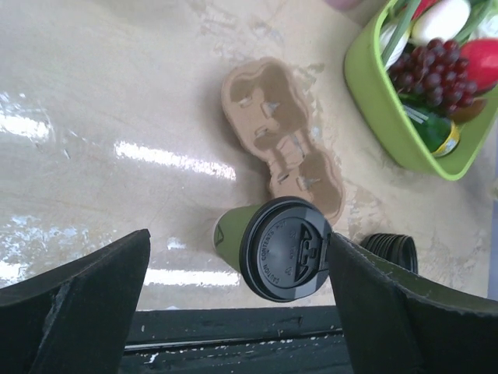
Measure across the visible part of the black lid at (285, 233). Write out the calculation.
True size ≈ 8.8 cm
Edge pixels: (280, 301), (289, 197)
Size in the image = √((289 - 280)² + (301 - 197)²) = 104 px
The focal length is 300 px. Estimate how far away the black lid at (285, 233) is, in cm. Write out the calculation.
Depth = focal length × true size / size in the image = 300 × 8.8 / 104 = 25.4 cm
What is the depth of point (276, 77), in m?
0.35
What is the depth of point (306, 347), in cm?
40.3
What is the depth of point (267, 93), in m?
0.37
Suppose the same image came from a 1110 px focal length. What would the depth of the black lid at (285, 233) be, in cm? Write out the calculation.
Depth = focal length × true size / size in the image = 1110 × 8.8 / 104 = 93.9 cm
